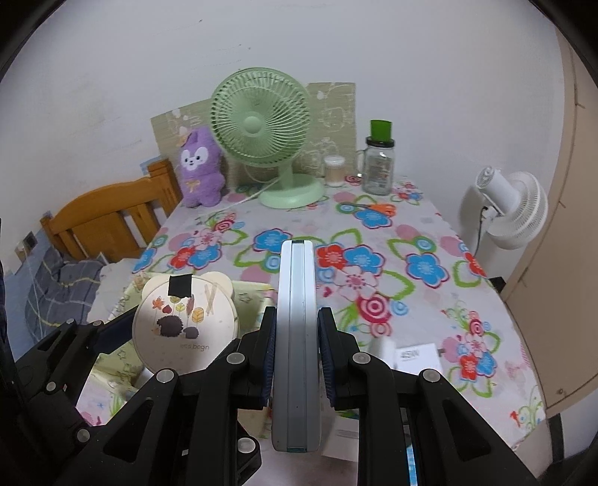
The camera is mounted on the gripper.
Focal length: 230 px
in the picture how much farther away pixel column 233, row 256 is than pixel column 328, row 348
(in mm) 331 millimetres
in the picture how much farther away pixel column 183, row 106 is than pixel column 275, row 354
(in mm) 396 millimetres
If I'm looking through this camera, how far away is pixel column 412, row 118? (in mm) 523 millimetres
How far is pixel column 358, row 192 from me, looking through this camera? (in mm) 562 millimetres
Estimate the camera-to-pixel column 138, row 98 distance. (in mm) 446 millimetres
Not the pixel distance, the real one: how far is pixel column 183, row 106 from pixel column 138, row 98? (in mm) 172 millimetres
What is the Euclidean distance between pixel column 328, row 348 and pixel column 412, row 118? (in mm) 700 millimetres
